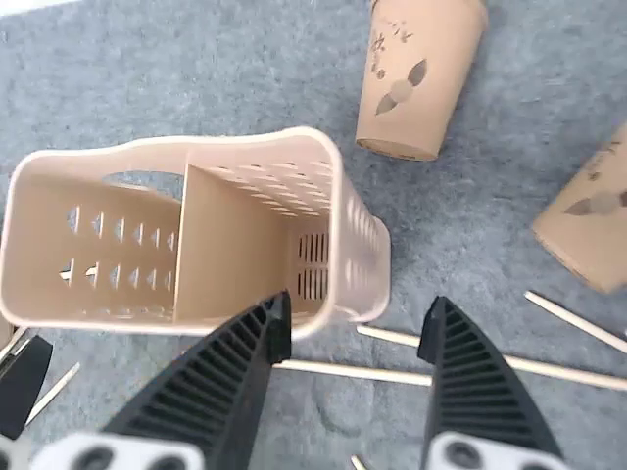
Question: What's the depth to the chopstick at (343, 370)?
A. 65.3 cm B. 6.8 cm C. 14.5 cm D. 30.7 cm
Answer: D

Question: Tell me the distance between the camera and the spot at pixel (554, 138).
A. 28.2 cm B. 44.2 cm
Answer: A

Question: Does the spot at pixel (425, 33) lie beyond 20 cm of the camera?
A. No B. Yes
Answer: B

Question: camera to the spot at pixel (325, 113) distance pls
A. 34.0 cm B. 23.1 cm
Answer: A

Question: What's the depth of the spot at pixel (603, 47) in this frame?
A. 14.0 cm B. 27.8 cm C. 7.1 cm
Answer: B

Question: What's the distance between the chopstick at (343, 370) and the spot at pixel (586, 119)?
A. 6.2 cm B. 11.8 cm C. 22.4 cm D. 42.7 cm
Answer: C

